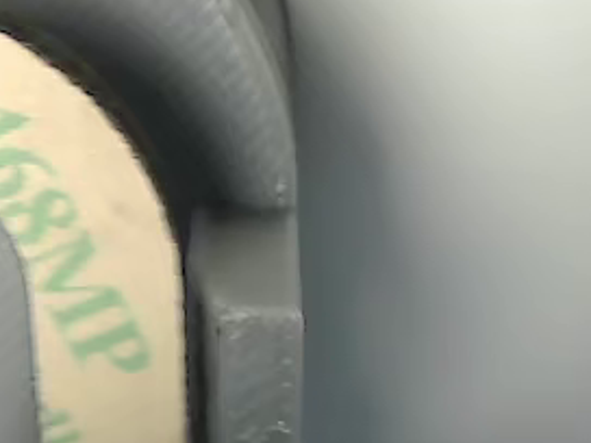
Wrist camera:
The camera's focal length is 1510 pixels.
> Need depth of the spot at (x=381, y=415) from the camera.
0.19m
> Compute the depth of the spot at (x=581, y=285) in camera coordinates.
0.18m
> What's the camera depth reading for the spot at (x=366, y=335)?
0.19m
